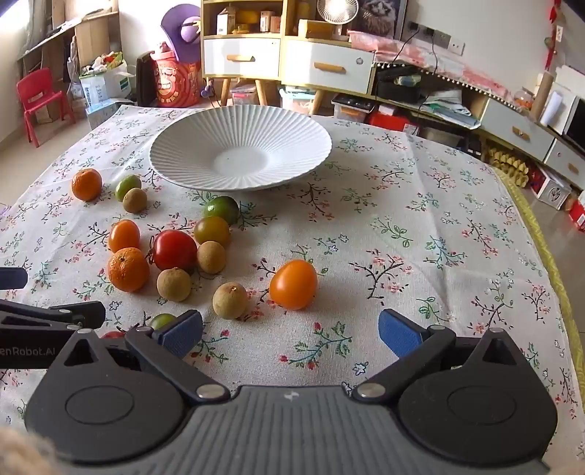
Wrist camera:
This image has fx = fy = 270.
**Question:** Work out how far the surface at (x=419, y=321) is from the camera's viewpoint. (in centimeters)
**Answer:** 18.9 centimeters.

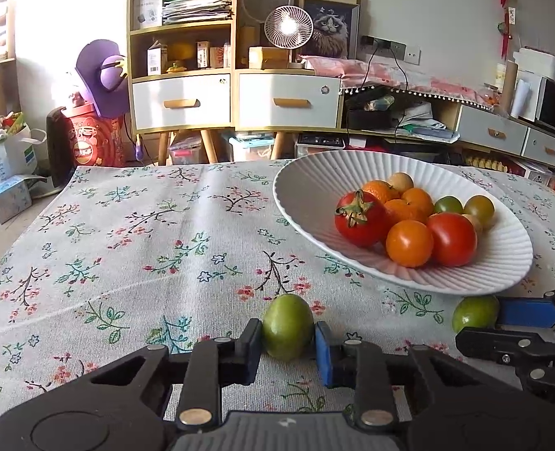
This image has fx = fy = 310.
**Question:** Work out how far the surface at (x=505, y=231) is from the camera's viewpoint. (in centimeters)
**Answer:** 20.0 centimeters.

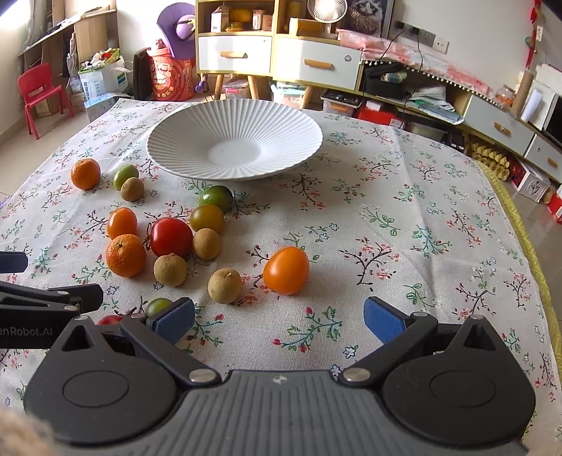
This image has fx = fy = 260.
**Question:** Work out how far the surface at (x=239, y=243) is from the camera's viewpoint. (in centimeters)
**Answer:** 22.6 centimeters.

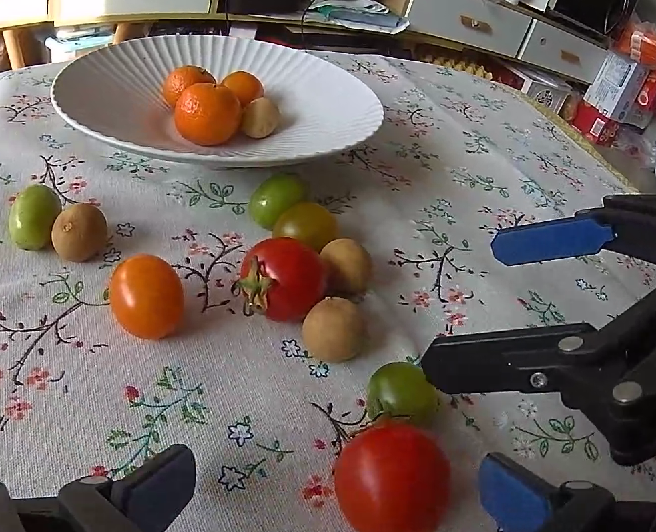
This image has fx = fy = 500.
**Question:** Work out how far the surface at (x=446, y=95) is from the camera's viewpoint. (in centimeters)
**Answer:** 49.9 centimeters.

